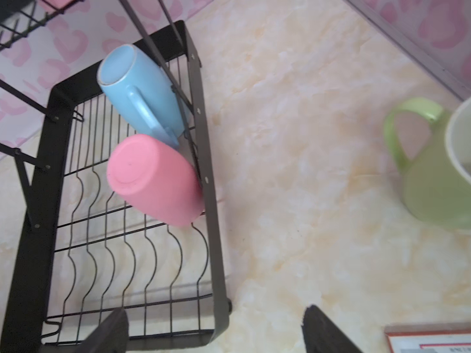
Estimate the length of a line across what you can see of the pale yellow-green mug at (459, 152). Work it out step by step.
Physical span ≈ 8.9 cm
Edge pixels: (455, 110), (467, 229)
Span in the image = √((467 - 455)² + (229 - 110)²) = 120 px
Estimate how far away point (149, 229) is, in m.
0.303
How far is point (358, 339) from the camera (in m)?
0.211
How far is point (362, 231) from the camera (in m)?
0.235
